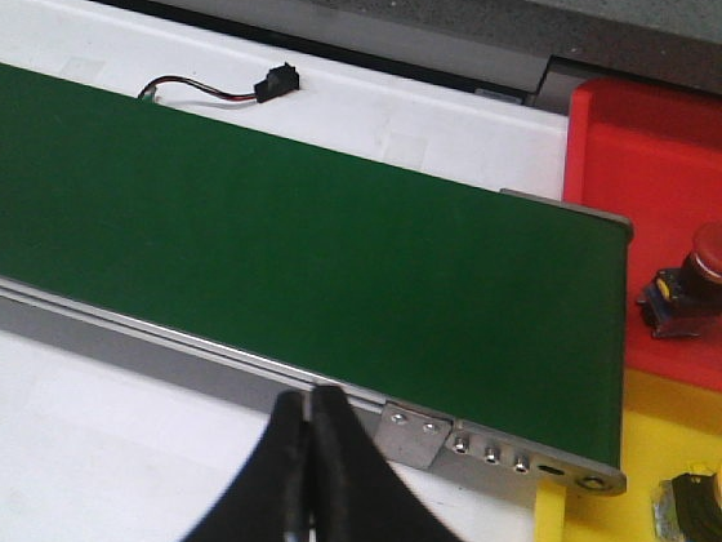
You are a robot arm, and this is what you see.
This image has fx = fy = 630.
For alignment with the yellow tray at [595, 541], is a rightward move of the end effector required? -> Yes
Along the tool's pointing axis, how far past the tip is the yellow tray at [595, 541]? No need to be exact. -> 17 centimetres
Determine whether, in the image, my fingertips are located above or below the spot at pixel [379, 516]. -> Above
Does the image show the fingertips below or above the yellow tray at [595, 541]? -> Above
